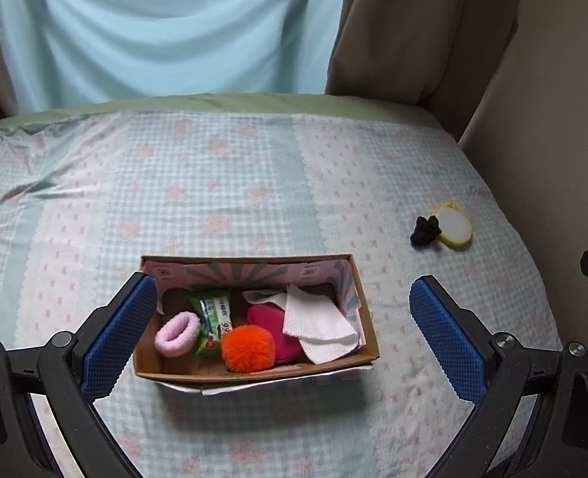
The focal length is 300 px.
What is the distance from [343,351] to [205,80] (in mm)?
975

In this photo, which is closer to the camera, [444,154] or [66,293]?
[66,293]

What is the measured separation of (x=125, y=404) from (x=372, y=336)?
38.1cm

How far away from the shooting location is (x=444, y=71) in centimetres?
79.7

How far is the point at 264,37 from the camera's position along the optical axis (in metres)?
0.843

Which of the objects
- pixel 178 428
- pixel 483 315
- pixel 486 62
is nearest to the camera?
pixel 178 428

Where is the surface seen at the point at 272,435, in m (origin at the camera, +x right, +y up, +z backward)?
(-0.029, -0.299, -0.382)

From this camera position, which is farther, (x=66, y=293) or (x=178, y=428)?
(x=66, y=293)

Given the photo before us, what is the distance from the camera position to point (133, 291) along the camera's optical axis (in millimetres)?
98

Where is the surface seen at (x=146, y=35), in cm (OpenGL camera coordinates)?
(-48.7, 64.4, -73.0)

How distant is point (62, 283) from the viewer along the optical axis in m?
0.431

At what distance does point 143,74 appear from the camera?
33.38 inches

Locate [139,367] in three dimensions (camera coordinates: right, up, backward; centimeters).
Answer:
(-19.0, -17.0, -32.1)

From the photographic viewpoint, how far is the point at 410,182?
2.300 ft

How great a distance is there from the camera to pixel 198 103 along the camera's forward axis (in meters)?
0.734

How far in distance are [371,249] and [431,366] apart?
0.261 meters

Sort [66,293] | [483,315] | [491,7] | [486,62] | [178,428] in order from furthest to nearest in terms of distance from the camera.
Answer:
[486,62] → [491,7] → [483,315] → [66,293] → [178,428]

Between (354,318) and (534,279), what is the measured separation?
52.9 cm

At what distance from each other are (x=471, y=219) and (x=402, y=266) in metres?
0.263

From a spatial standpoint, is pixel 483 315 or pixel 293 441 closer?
pixel 293 441

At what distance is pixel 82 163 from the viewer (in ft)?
1.864

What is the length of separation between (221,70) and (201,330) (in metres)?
0.883

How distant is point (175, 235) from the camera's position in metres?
0.531
